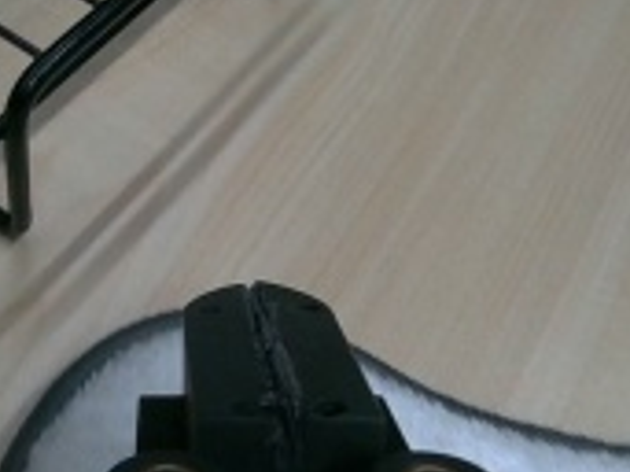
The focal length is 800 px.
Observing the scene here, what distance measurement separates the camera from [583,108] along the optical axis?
23.3 centimetres

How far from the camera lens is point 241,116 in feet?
0.640

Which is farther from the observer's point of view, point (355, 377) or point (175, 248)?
point (175, 248)

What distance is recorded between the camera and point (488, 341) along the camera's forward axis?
179mm

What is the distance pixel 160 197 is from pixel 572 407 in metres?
0.098

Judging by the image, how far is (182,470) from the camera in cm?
7.1

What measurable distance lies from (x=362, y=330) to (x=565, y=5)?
0.139 meters

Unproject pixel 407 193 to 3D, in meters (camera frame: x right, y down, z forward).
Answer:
(0.021, -0.010, 0.197)

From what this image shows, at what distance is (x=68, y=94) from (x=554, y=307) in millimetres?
121

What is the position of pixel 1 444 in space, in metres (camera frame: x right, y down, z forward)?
(-0.055, 0.037, 0.132)

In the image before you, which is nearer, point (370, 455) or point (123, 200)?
point (370, 455)

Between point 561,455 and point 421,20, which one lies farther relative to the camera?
point 421,20

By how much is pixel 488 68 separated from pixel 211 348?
0.162 m

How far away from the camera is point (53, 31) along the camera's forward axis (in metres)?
0.193

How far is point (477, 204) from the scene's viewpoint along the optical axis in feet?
0.660

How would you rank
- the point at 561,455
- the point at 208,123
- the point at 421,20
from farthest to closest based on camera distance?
1. the point at 421,20
2. the point at 208,123
3. the point at 561,455

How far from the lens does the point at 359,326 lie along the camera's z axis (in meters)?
0.171

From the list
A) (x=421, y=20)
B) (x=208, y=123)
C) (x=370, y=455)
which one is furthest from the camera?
(x=421, y=20)

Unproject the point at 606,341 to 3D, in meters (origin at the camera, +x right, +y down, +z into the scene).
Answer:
(0.063, 0.024, 0.189)

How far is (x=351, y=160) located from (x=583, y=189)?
61mm

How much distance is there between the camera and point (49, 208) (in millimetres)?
164

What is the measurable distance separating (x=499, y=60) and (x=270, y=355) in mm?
164

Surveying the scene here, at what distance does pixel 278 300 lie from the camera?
10.6 centimetres
